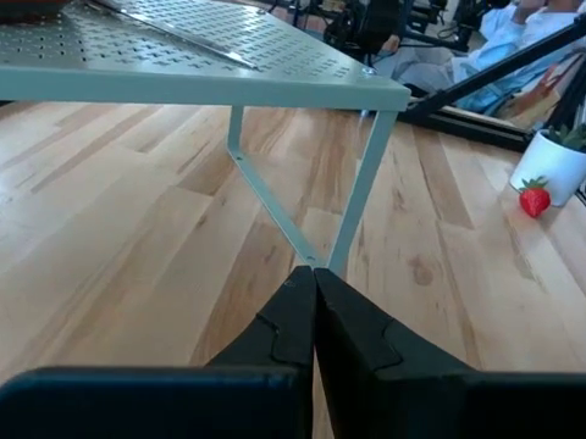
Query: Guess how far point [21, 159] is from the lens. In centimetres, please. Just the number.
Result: 35.3
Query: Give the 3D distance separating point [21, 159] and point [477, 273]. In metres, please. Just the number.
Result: 0.433
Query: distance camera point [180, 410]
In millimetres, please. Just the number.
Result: 35
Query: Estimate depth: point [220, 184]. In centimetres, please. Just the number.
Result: 39.2
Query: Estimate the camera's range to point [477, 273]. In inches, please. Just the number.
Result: 14.3
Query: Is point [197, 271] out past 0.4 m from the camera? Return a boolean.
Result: false
